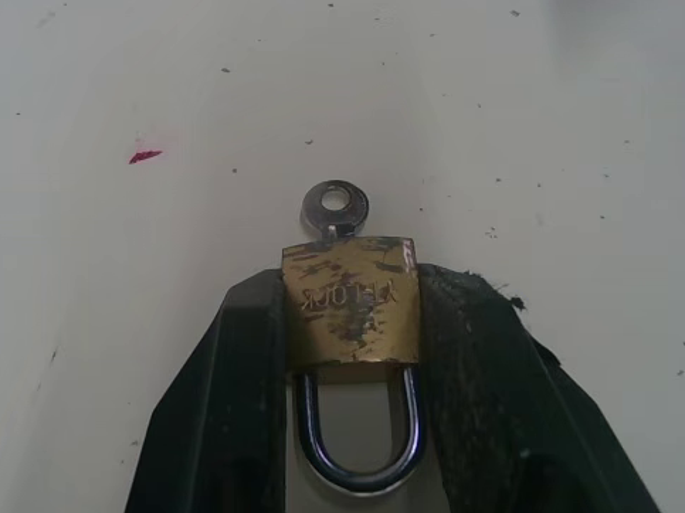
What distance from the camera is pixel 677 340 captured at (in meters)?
0.098

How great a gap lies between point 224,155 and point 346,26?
4.6cm

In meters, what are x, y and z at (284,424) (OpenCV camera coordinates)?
(-0.008, 0.023, 0.077)

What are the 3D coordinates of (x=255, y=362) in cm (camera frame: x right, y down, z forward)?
(-1.1, 1.3, 6.9)

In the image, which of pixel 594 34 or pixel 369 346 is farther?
pixel 594 34

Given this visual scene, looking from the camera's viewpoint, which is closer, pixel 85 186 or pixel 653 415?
pixel 653 415

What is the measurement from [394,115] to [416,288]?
4.6cm

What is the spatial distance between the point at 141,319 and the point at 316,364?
0.120 feet

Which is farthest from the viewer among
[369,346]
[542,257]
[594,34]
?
[594,34]

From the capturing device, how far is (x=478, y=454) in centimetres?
6.9

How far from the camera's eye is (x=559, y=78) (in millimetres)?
125

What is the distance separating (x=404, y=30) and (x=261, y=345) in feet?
0.307

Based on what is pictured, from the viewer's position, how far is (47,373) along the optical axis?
97mm

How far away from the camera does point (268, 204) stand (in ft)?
0.369

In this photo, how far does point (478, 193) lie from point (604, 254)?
1.01 inches

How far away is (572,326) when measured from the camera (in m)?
0.101

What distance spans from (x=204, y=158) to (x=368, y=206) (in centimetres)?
3.8

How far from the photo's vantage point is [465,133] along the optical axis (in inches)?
4.69

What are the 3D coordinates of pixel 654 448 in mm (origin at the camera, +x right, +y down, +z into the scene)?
(48, 30, 90)

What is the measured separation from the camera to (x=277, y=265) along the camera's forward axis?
0.352ft

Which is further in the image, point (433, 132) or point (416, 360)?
point (433, 132)

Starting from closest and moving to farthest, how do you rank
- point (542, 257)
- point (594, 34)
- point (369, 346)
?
1. point (369, 346)
2. point (542, 257)
3. point (594, 34)

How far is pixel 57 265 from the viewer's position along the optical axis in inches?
4.17
